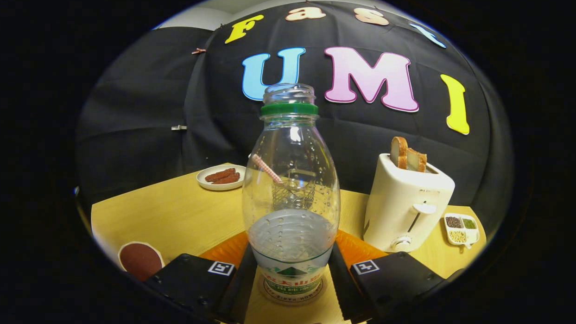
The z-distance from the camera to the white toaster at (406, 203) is 5.9 in.
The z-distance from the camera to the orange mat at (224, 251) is 3.4 in.
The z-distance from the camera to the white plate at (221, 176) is 20.2 in.
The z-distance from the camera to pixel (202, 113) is 32.9 in.
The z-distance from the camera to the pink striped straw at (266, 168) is 3.1 in.
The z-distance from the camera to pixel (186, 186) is 18.3 in.
